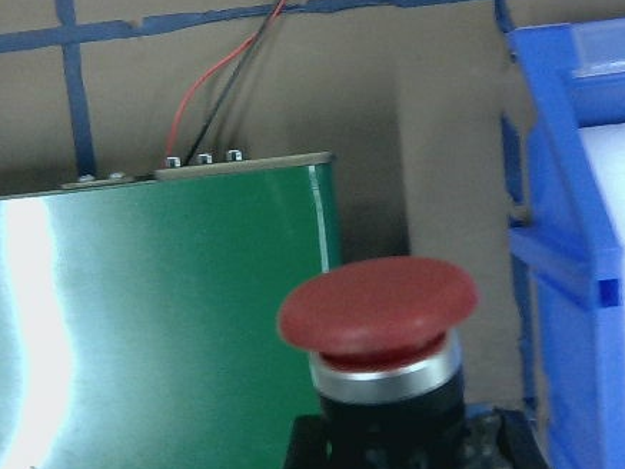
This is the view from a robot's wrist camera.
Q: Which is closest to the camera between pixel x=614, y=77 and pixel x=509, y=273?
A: pixel x=614, y=77
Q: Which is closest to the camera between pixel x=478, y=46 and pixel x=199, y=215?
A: pixel x=199, y=215
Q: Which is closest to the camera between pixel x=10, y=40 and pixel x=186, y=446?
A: pixel x=186, y=446
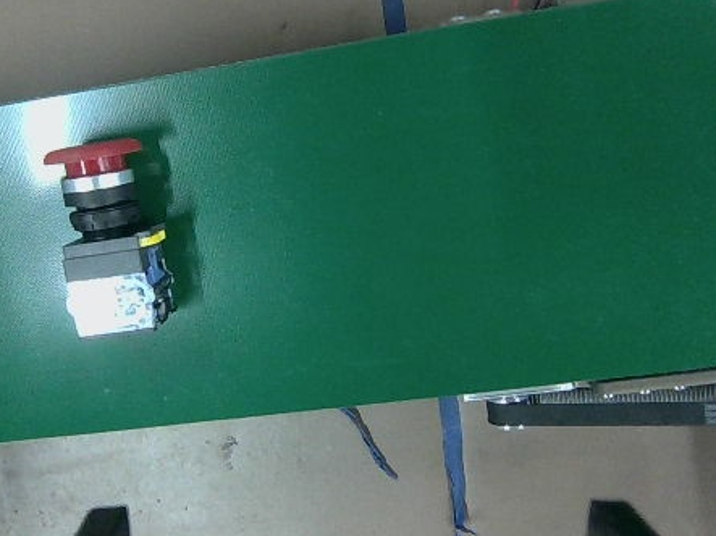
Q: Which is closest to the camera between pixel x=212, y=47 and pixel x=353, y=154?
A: pixel x=353, y=154
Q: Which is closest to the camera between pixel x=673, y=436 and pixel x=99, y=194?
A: pixel x=99, y=194
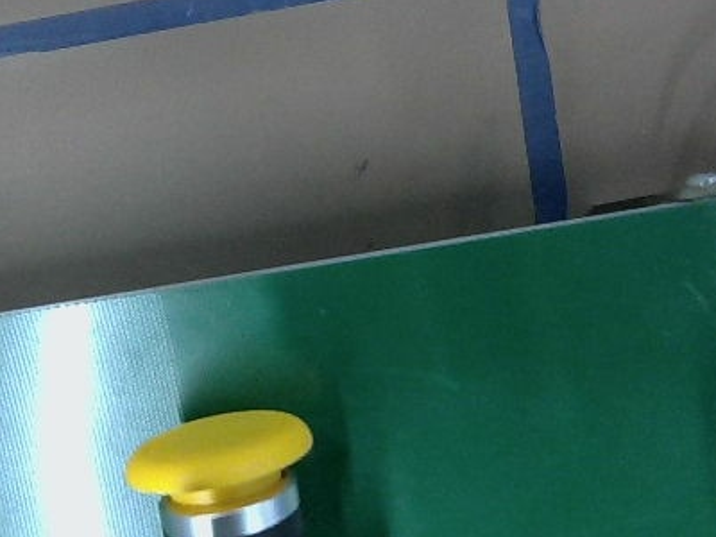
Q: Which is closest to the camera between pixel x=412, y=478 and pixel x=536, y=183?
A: pixel x=412, y=478
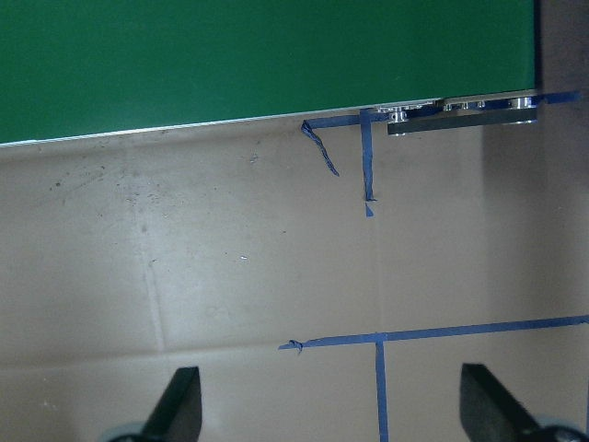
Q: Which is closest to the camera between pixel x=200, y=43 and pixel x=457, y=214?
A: pixel x=200, y=43
